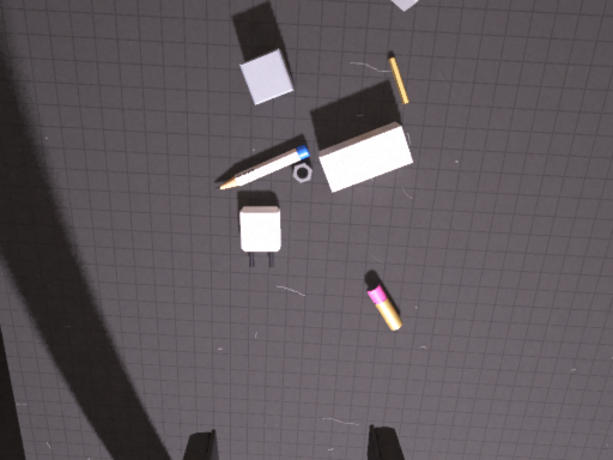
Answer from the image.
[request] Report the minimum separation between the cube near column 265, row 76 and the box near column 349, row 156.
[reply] 5.8 centimetres
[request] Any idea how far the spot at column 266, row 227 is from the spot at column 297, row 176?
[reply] 5.4 centimetres
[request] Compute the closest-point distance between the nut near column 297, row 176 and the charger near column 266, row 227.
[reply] 3.3 centimetres
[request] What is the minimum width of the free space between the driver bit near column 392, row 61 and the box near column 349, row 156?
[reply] 1.6 centimetres
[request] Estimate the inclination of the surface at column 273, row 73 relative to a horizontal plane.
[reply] 0 deg
